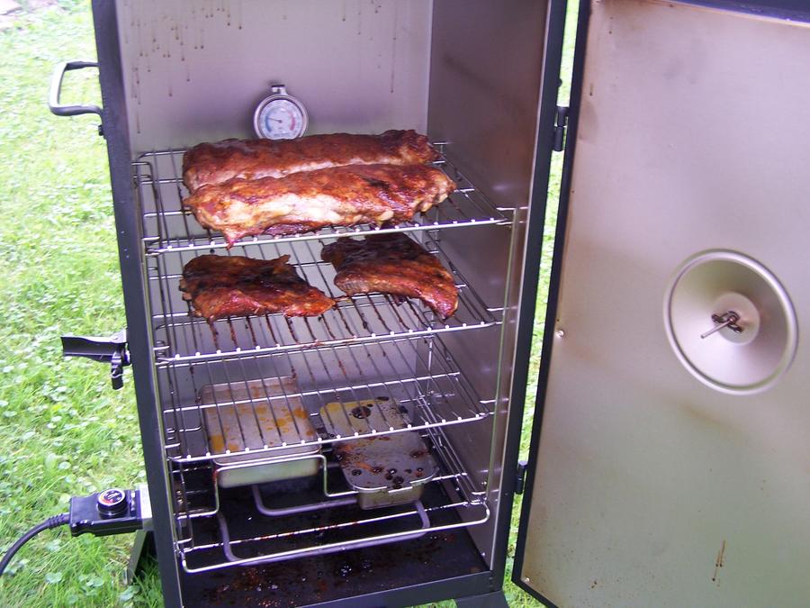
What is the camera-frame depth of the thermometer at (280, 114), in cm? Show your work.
Opposite edges: (279, 83), (279, 139)
True size across the line of sight ≈ 6.7 cm
Size in the image = 139 − 83 = 56 px
Focal length ≈ 890 px
Depth = focal length × true size / size in the image = 890 × 6.7 / 56 = 106.5 cm
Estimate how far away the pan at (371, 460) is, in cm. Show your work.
Opposite edges: (361, 400), (404, 504)
True size across the line of sight ≈ 15.0 cm
Size in the image = √((404 − 361)² + (504 − 400)²) = 113 px
Depth = focal length × true size / size in the image = 890 × 15.0 / 113 = 118.1 cm
